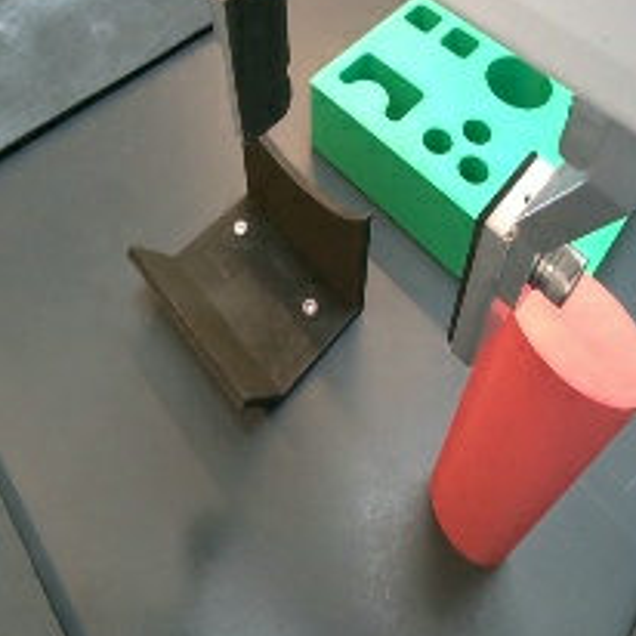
Estimate the camera's range to the board @ (x=443, y=125). 35cm
Report the depth value at the point at (x=486, y=581). 27cm
Depth of the point at (x=384, y=233) from the viewer? 37cm
Which has the lower depth value, the point at (x=498, y=631) or the point at (x=41, y=131)? the point at (x=498, y=631)
depth from camera for the point at (x=529, y=103) 40cm
What is the distance between the camera and the point at (x=334, y=239)? 31cm
Checking: how far is the point at (x=242, y=171) from my camera right now? 40cm
Please determine how far apart the point at (x=498, y=631) and the point at (x=529, y=103) are. 32cm
